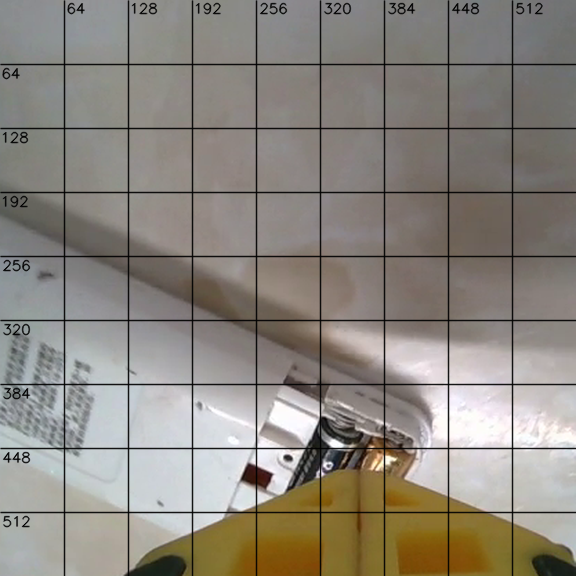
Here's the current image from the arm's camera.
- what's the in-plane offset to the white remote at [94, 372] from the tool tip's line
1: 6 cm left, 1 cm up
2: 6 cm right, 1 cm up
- 1
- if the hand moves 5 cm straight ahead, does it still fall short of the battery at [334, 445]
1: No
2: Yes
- 1
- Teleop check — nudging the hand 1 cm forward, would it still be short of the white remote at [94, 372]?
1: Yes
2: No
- 1
